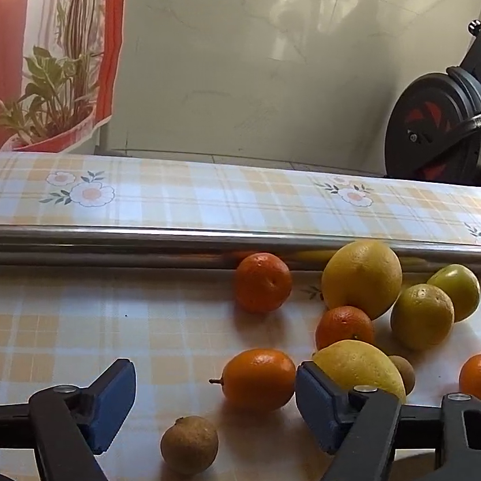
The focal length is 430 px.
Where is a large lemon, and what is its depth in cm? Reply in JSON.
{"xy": [361, 277], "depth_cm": 26.5}
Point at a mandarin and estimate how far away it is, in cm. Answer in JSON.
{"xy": [259, 378], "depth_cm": 21.3}
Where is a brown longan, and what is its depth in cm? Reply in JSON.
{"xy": [190, 444], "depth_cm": 18.5}
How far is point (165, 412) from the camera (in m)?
0.220
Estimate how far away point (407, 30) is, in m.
1.251
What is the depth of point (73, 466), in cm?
6.9
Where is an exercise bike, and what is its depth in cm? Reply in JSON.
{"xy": [452, 126], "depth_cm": 107.4}
